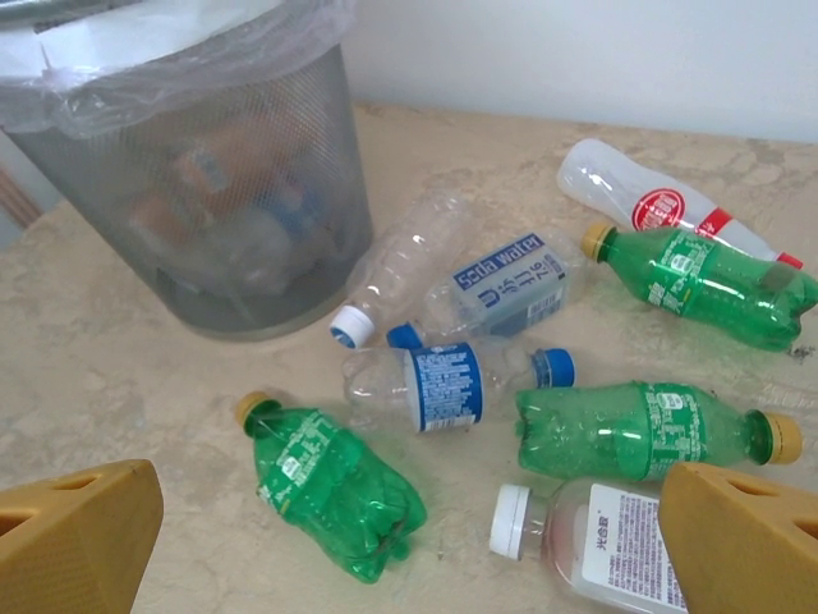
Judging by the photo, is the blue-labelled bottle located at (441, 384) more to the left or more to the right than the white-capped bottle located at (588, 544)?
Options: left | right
left
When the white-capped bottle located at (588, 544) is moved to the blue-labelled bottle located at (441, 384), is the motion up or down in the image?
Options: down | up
up
